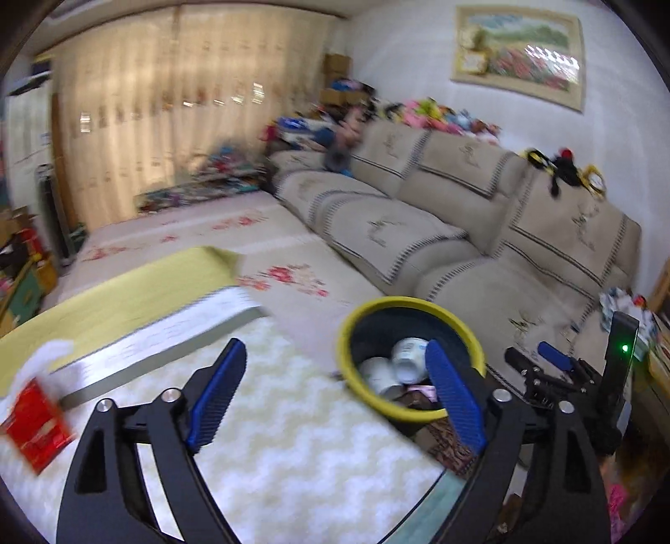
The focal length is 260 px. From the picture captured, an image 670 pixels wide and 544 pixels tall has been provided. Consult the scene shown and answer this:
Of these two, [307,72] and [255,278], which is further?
[307,72]

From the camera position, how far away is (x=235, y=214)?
1892 mm

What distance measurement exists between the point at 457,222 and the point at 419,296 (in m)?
0.639

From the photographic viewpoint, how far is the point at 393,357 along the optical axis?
0.471m

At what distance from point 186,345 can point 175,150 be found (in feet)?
8.835

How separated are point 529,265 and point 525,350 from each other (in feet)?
1.837

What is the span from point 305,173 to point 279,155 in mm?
369

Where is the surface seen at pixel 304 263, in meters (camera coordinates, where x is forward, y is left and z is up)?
(1.395, 0.151, 0.066)

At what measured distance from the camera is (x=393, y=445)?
20.1 cm

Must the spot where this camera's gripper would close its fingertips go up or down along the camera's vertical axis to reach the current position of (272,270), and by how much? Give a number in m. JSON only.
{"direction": "up", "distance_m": 0.065}

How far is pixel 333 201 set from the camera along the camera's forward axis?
149.2 cm

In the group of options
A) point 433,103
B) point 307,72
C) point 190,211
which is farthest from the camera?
point 307,72

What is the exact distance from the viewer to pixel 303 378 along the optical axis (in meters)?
0.259

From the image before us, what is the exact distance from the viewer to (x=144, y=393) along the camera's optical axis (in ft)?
0.665

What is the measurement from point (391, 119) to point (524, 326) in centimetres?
189.2

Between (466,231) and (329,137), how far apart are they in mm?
1475

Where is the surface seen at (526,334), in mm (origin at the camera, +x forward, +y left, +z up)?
(664, -645, -194)

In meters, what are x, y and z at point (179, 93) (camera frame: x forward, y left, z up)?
(1.716, 1.502, 1.787)

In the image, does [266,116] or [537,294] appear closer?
[537,294]

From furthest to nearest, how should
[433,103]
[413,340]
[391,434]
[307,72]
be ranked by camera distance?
[307,72]
[433,103]
[413,340]
[391,434]

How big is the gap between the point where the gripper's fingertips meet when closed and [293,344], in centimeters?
17.5

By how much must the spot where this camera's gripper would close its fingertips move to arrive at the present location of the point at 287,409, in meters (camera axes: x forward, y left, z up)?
(0.096, 0.044, -0.096)

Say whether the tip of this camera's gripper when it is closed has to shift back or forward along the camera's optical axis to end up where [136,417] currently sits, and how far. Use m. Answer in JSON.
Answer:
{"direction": "back", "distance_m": 0.071}

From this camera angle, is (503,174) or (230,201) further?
(230,201)

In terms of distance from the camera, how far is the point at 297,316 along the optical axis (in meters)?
1.067

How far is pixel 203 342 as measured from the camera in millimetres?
274

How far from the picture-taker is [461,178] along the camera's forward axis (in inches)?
51.53
